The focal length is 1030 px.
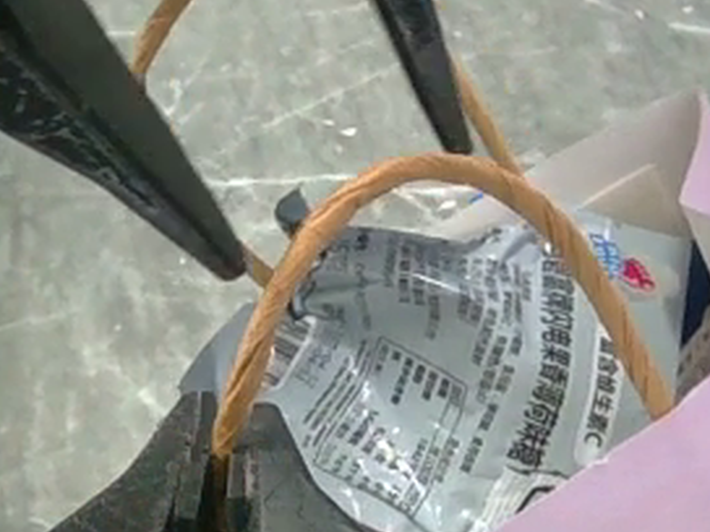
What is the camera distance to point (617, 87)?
0.470 meters

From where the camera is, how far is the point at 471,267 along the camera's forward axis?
0.688 feet

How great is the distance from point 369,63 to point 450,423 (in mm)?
339

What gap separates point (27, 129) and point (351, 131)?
0.344 m

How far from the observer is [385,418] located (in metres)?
0.205

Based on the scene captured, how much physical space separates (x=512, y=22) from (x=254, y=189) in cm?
14.8

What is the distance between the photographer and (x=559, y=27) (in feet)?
1.620

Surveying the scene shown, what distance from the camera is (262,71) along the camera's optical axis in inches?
21.09

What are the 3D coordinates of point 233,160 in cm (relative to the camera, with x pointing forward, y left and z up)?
(51.4, 6.2, 5.3)

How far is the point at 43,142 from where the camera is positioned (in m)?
0.166

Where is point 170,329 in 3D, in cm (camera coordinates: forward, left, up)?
(47.9, 8.7, -3.0)

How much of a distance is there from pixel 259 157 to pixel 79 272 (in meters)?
0.108

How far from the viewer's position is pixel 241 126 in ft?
1.716

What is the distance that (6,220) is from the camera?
54.2 cm

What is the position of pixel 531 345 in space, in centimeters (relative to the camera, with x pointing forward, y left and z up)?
(20.5, -3.4, -1.6)

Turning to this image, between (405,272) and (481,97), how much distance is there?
29.7 cm

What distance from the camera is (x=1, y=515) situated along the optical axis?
46.0cm
